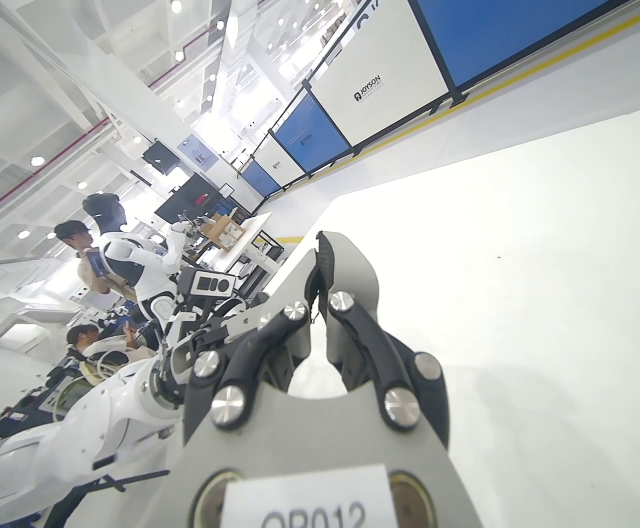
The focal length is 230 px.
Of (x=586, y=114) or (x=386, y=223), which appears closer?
(x=386, y=223)

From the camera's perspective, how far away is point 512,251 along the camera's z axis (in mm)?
262

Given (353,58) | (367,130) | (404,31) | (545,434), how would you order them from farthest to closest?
(367,130), (353,58), (404,31), (545,434)

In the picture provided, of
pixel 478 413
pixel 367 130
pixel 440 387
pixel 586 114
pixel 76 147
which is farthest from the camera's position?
pixel 76 147

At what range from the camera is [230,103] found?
4.880m

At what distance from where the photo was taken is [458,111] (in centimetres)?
202.6

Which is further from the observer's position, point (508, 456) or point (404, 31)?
point (404, 31)

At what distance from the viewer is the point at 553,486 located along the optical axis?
0.478 feet

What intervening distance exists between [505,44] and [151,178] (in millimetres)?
5372

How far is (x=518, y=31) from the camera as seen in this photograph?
1627 mm

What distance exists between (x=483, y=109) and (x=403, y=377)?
93.13 inches

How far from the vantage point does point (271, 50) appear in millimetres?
4492

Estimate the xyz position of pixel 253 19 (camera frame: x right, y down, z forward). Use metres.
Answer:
(-1.497, -4.146, 4.046)

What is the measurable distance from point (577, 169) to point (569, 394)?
0.259 meters

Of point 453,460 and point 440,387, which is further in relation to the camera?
point 453,460

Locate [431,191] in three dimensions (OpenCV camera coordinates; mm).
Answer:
(191, -112, 443)

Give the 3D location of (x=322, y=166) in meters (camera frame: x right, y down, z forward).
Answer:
(-0.239, -1.392, 3.816)

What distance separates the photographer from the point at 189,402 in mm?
63

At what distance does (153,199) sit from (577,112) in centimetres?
577.5

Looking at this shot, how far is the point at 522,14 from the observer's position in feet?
5.075

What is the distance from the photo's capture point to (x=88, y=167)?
394.9 centimetres

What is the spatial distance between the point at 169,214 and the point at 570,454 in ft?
14.055

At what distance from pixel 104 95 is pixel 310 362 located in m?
4.128
